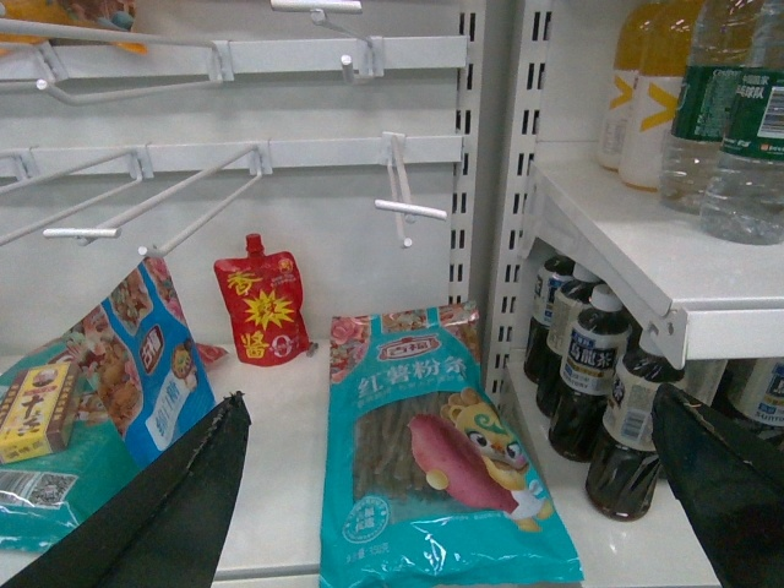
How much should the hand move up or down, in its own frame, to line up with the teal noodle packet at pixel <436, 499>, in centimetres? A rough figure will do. Down by 27 cm.
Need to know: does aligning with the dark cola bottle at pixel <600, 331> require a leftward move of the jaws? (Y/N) N.
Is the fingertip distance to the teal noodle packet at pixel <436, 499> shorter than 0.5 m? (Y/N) Y.
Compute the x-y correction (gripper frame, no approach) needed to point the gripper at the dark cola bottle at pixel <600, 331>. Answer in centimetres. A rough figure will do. Right by 19 cm / down by 20 cm.
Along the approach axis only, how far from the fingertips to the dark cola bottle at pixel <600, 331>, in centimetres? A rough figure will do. About 33 cm.
